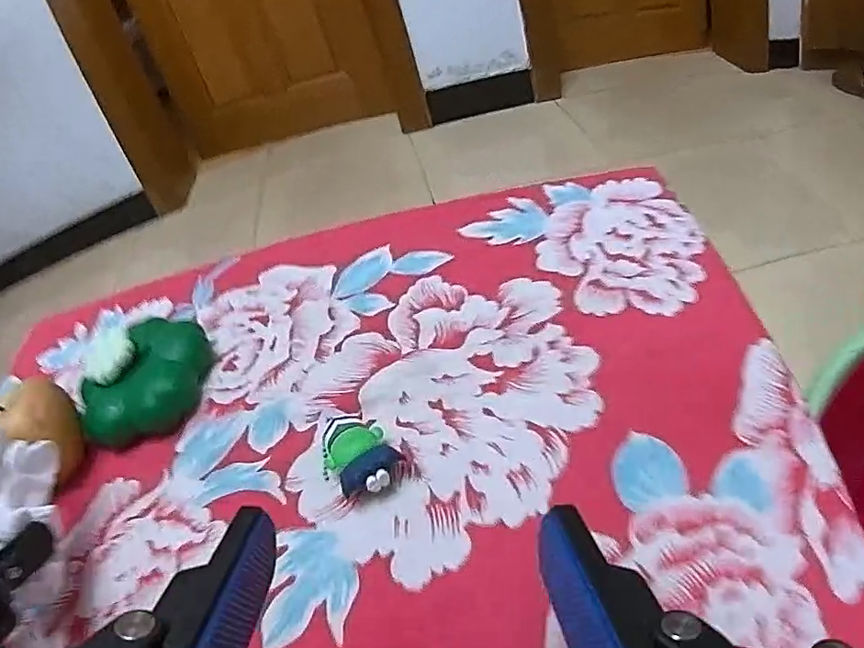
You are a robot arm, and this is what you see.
> The small green figurine located at 358,454 less wide than 2 cm?
No.
> How far away does the small green figurine located at 358,454 sit from the point where this was shot? Use a full sentence.
Seen from the camera, the small green figurine located at 358,454 lies at a depth of 24.2 cm.
